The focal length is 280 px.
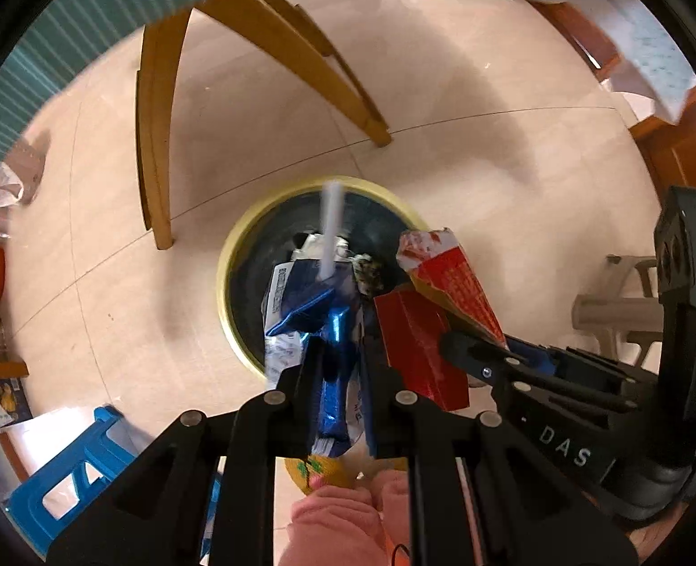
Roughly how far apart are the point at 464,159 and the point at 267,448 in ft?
2.168

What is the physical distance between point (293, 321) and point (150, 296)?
592mm

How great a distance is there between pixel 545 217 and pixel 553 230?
1.60 inches

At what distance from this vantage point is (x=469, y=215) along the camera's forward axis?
54.4 cm

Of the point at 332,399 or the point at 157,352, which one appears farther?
the point at 157,352

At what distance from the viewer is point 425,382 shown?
157 mm

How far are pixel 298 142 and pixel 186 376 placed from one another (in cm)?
57.9

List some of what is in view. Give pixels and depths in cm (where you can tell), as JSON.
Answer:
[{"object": "bin", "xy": [230, 275]}, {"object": "blue carton", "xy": [306, 311], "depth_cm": 11.2}]

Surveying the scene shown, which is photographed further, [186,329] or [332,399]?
[186,329]

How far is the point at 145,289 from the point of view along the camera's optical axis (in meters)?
0.518

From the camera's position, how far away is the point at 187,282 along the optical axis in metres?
0.526

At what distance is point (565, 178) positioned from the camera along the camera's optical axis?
22.93 inches

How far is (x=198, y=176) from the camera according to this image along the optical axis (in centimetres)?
53.5

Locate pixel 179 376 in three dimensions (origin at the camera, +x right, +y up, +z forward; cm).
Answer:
(-37.5, -21.2, 51.2)

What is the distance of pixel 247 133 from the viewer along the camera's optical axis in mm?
549

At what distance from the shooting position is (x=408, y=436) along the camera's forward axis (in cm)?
6.7

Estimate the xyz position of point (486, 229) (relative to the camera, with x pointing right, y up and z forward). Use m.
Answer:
(0.302, 0.115, 0.544)

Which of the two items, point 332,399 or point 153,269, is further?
point 153,269
